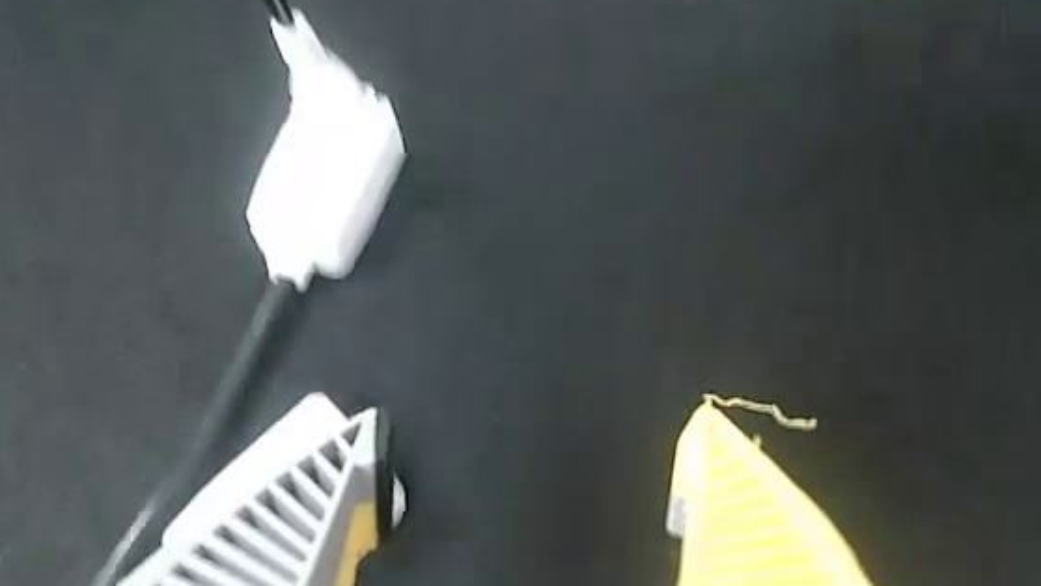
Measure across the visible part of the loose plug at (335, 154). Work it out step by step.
Actual span ≈ 3.9 cm
Endpoints: (271, 146), (403, 163)
Span in pixels = √((403 - 271)² + (163 - 146)²) = 133 px
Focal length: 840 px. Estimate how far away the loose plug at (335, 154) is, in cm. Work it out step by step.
Depth = focal length · actual span / span in pixels = 840 · 3.9 / 133 = 24.6 cm
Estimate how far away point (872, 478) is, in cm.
18.8
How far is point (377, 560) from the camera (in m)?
0.196
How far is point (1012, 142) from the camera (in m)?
0.227
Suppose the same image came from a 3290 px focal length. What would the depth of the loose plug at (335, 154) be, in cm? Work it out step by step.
Depth = focal length · actual span / span in pixels = 3290 · 3.9 / 133 = 96.5 cm
